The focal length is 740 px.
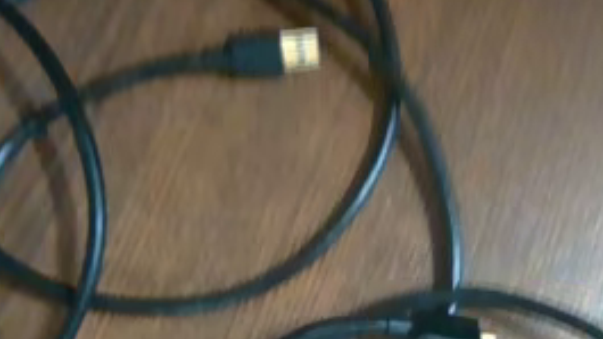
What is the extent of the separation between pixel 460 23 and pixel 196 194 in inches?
4.31

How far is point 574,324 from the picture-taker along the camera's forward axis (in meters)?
0.222

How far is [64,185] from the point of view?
26.0 centimetres

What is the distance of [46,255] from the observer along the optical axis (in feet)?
0.830

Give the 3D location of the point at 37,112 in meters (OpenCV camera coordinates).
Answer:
(-0.090, -0.019, 0.267)

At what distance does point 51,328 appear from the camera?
0.804 feet

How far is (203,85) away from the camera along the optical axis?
266 millimetres

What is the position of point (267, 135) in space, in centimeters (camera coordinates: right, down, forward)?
(-1.1, -1.1, 25.8)

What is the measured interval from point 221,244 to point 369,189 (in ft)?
0.172

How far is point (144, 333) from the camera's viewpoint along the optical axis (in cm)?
24.1

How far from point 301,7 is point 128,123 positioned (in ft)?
0.241

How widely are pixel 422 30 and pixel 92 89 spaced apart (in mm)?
117

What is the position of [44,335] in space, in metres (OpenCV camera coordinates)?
(-0.084, 0.055, 0.245)

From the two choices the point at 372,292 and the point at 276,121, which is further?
the point at 276,121

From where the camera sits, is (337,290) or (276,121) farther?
(276,121)

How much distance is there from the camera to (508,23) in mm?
261

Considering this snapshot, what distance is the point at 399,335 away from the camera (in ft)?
0.746

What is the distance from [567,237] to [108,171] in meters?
0.156

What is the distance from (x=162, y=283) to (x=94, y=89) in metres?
0.073

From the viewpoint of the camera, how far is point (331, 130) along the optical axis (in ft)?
0.839
